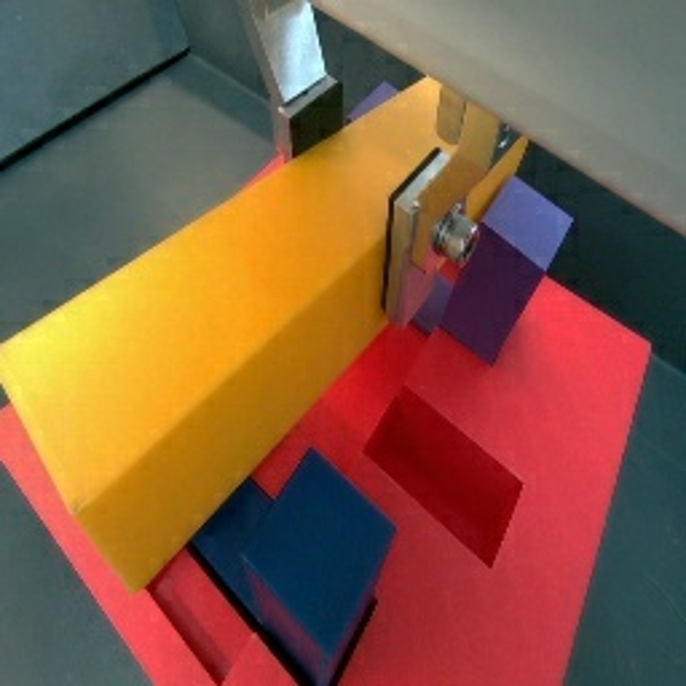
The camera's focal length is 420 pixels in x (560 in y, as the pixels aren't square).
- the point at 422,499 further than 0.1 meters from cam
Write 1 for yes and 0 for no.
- 1
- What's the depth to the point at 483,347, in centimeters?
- 20.4 centimeters
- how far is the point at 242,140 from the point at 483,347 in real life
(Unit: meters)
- 0.271 meters
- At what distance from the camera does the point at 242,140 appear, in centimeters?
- 37.7 centimeters
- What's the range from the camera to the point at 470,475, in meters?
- 0.201 meters
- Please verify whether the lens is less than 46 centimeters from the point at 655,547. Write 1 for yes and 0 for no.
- 1
